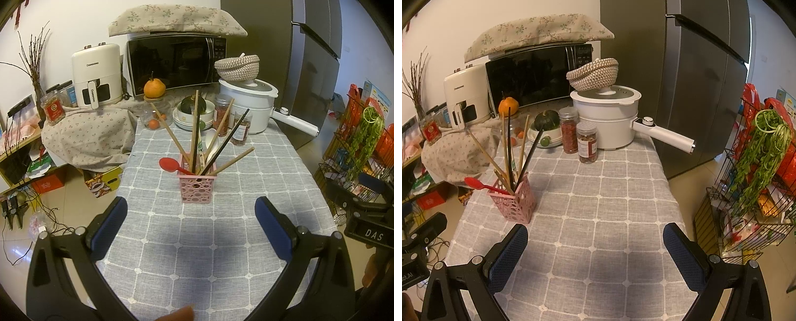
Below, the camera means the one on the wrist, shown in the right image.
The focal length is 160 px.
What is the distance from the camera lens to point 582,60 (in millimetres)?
601

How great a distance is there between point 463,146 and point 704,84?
110.4 centimetres

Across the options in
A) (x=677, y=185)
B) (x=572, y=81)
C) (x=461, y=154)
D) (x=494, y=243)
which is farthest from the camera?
(x=677, y=185)

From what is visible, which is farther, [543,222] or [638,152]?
[638,152]

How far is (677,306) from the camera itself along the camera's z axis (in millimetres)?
176

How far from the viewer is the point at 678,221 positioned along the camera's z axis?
33.2 cm

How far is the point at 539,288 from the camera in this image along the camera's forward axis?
21.5cm

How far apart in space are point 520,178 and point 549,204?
0.376 feet

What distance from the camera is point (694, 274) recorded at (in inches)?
2.22

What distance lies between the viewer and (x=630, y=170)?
0.47 m

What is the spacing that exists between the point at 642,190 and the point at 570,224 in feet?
0.66

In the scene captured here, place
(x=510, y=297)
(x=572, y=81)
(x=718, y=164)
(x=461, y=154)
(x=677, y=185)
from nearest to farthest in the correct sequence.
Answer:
1. (x=510, y=297)
2. (x=572, y=81)
3. (x=461, y=154)
4. (x=677, y=185)
5. (x=718, y=164)

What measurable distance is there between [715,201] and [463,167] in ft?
3.57

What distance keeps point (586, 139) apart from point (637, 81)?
1.417 feet

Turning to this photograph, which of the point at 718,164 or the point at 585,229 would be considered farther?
the point at 718,164

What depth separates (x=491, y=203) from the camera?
369 millimetres

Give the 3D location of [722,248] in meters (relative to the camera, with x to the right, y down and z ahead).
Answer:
(0.379, 0.252, 0.332)

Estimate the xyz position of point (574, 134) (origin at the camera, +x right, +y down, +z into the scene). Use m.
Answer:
(-0.076, -0.083, 0.506)

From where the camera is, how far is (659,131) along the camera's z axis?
0.46 metres

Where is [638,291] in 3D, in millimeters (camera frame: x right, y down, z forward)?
(72, 227, 211)

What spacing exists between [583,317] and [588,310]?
0.055 ft

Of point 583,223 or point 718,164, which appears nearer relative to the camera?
point 583,223

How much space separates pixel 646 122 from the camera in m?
0.47
